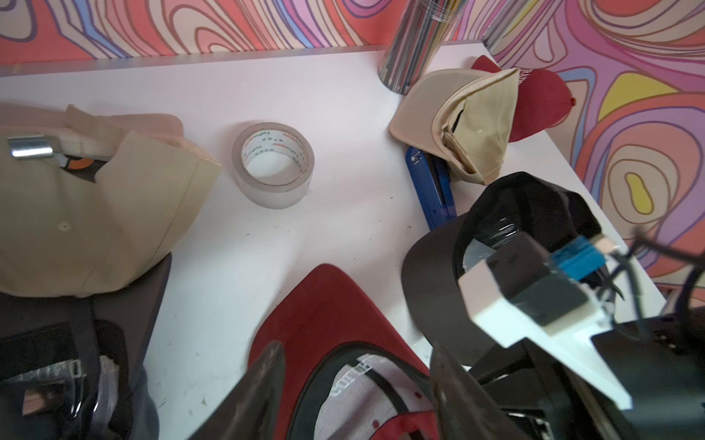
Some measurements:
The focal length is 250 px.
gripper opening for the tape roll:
9.5 cm
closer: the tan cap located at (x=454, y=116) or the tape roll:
The tape roll
